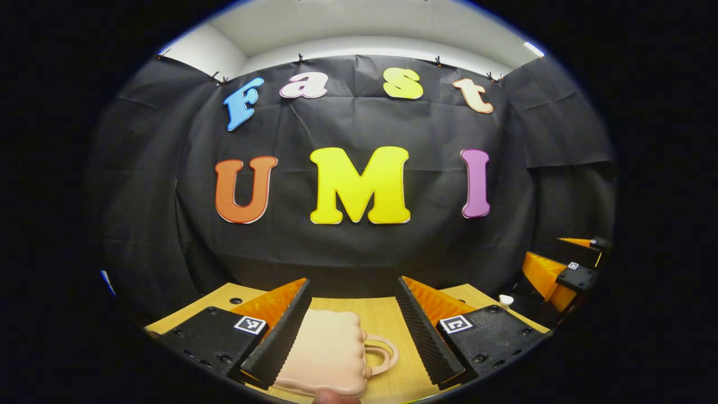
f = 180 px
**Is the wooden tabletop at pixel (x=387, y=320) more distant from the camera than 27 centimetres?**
yes

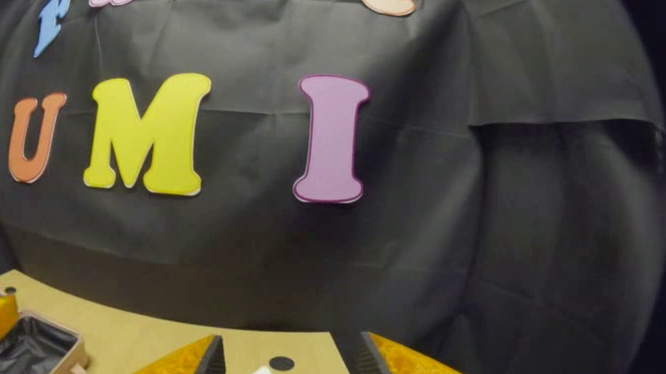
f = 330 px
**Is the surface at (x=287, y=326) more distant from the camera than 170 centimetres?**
no

